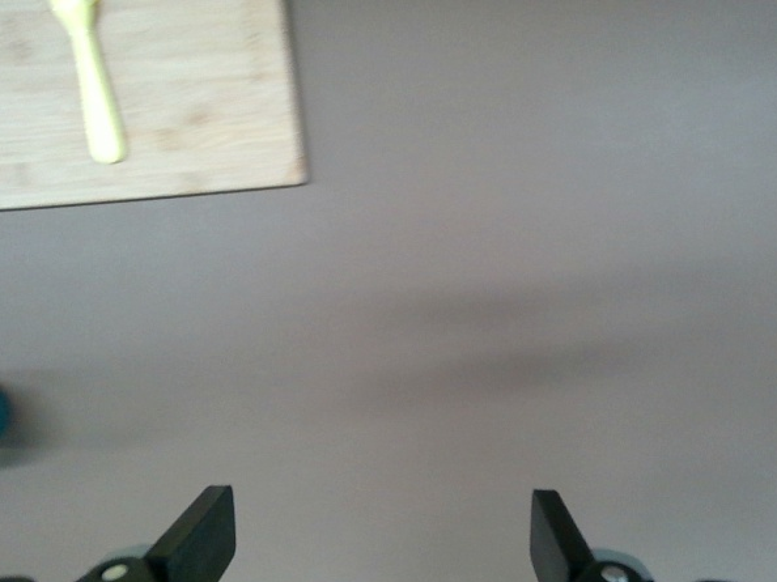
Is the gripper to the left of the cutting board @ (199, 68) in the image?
no
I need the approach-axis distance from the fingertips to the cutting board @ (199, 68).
301 mm from the fingertips.
